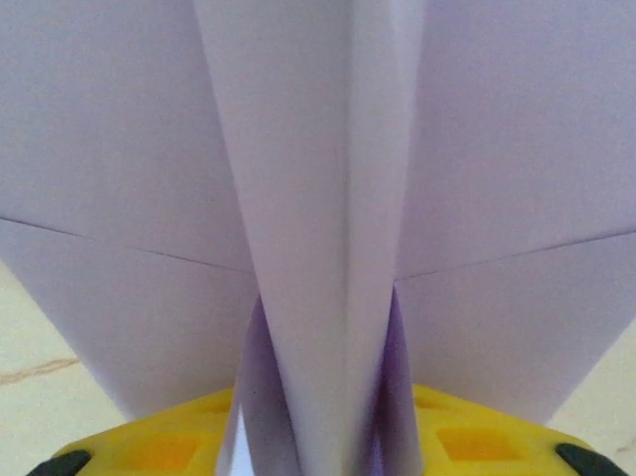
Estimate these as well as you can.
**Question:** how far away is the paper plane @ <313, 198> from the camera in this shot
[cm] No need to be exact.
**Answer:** 8 cm

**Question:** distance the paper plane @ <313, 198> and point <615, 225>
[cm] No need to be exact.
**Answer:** 6 cm

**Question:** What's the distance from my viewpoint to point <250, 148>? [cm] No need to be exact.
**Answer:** 8 cm

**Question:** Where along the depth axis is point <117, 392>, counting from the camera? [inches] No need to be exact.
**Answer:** 4 in

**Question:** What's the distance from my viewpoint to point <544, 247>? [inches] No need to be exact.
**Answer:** 4 in

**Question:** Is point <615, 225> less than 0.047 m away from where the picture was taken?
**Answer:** no

